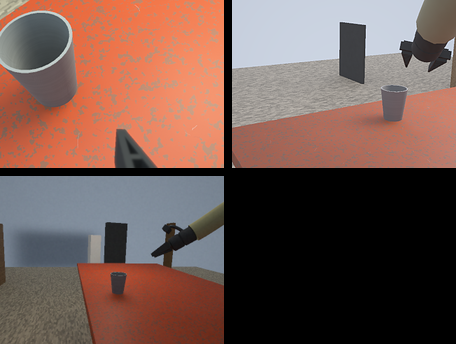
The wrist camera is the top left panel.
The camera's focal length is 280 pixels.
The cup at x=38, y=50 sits 0.32 m from the camera.
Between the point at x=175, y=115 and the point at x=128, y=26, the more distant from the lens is the point at x=128, y=26.
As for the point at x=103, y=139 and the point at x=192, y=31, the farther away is the point at x=192, y=31.
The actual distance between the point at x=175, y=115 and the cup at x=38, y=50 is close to 0.17 m.
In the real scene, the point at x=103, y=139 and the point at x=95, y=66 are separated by 0.10 m, point to point.
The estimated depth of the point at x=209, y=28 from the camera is 0.37 m.
